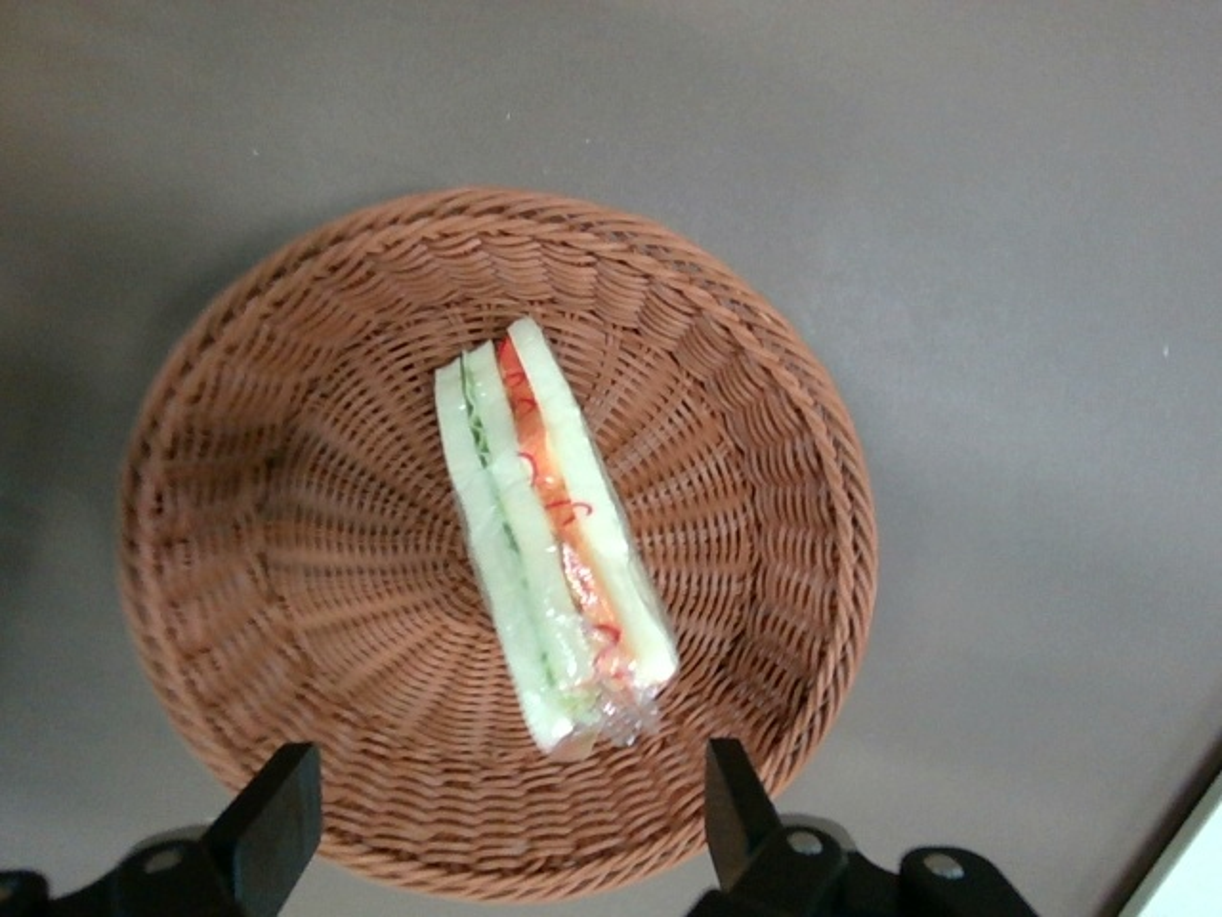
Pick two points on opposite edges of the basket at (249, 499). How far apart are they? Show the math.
Actual size ≈ 29.0 cm
Edge pixels: (123, 545), (877, 545)
Apparent size = 877 - 123 = 754 px
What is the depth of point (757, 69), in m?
0.300
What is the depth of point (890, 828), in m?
0.383
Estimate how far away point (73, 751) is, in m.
0.356
